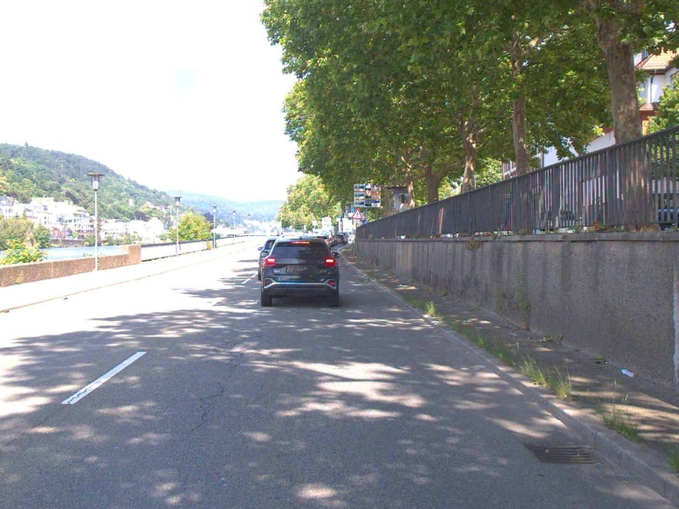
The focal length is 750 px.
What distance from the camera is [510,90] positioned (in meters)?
24.6

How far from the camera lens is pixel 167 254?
5192 centimetres

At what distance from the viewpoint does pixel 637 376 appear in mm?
7790

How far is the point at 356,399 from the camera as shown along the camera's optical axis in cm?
719

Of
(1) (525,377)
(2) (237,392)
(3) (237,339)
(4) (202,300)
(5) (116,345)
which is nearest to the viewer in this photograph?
(2) (237,392)

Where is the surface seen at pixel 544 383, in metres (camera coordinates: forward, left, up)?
(7.55, -2.06, -1.23)

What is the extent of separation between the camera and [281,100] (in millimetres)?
56523

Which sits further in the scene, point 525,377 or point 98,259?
point 98,259

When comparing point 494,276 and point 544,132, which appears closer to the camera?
point 494,276

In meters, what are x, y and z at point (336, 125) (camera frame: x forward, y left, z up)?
(40.05, 0.16, 6.62)

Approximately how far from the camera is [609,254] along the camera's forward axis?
883cm

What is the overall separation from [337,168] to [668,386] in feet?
148

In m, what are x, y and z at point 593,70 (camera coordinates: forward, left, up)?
(20.47, -6.95, 4.79)

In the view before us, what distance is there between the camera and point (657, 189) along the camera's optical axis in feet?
26.3

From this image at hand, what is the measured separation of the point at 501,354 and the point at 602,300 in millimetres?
1346

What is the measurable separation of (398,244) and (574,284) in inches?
779

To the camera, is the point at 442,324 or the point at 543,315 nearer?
the point at 543,315

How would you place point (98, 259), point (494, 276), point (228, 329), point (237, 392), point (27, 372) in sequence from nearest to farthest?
point (237, 392), point (27, 372), point (228, 329), point (494, 276), point (98, 259)

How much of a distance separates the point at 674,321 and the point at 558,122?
90.4 feet

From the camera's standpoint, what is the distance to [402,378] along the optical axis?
8.42 metres

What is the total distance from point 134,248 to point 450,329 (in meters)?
31.7

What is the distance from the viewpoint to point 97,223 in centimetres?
3356

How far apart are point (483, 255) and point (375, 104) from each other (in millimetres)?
14865
